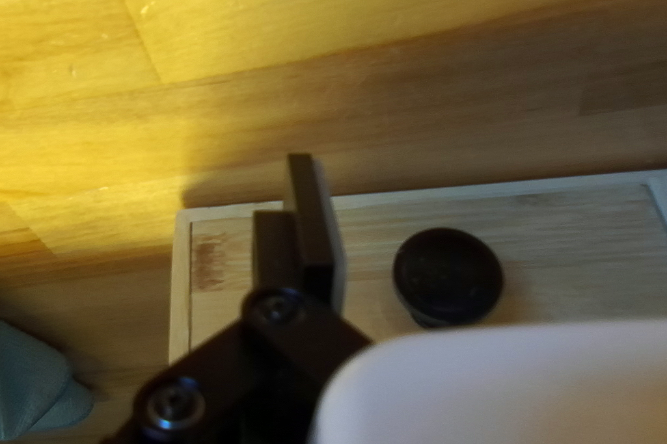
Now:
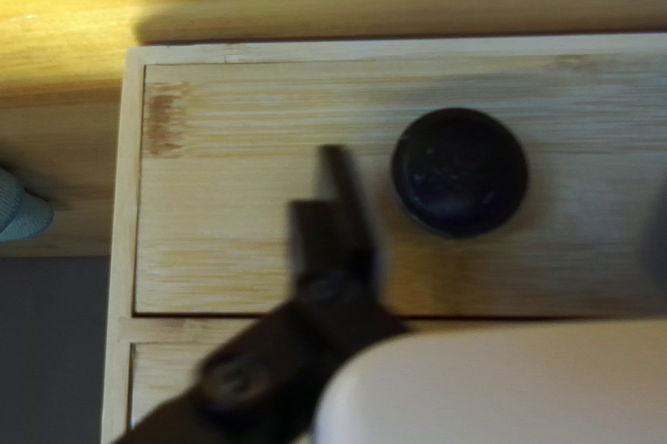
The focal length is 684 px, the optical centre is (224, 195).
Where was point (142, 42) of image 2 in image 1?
[187, 206]
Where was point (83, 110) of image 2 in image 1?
[133, 279]
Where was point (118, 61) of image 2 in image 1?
[166, 227]
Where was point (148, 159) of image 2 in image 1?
[196, 293]
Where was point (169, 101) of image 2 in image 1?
[211, 247]
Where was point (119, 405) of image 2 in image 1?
out of view
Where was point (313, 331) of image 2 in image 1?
on the gripper
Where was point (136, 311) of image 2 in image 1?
hidden
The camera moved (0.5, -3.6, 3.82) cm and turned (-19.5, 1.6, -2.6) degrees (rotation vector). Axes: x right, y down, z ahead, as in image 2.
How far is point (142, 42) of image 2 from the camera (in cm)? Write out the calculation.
Same point in image 1: (187, 206)
Lens distortion: small
With the camera's turn undone = (187, 206) rotated by (19.5, -1.6, 2.6) degrees = (170, -37)
Parallax in y = -37 - 42 = -79 px
Pixels from centre = -37 - 195 = -232 px
Depth = (focal length * move down - pixels from centre * move ahead) / parallax = (684 * (-3.6) - (-232) * 3.82) / (-79) = (-2462.4 - (-886.24)) / (-79) = -1576.16 / (-79) = 20.0 cm
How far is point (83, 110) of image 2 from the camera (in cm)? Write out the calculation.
Same point in image 1: (133, 279)
Lens distortion: small
With the camera's turn undone = (133, 279) rotated by (19.5, -1.6, 2.6) degrees = (113, 38)
Parallax in y = 38 - 110 = -72 px
Pixels from centre = 38 - 195 = -157 px
Depth = (focal length * move down - pixels from centre * move ahead) / parallax = (684 * (-3.6) - (-157) * 3.82) / (-72) = (-2462.4 - (-599.74)) / (-72) = -1862.66 / (-72) = 25.9 cm
